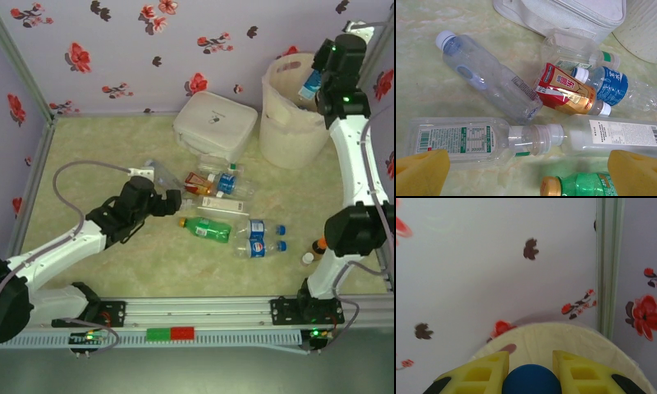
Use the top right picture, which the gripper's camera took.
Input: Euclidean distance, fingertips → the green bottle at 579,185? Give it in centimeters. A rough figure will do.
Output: Roughly 14 centimeters
